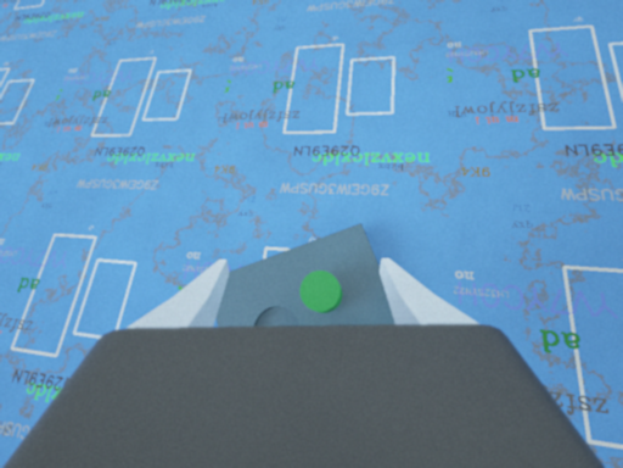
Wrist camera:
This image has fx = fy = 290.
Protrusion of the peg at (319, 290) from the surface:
0.02 meters
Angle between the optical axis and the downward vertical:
20 deg
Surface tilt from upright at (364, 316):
90 deg
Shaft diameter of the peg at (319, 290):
0.02 meters
